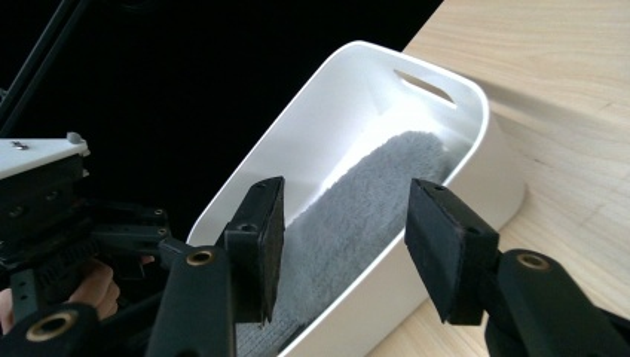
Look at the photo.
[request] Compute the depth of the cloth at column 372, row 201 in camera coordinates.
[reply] 23.4 centimetres
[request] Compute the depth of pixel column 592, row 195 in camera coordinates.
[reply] 19.6 centimetres
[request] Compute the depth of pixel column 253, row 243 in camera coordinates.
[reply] 7.0 centimetres
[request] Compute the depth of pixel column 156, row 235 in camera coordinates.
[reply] 21.3 centimetres
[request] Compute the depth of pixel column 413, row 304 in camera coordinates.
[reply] 22.4 centimetres
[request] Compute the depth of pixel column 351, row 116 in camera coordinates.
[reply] 34.2 centimetres
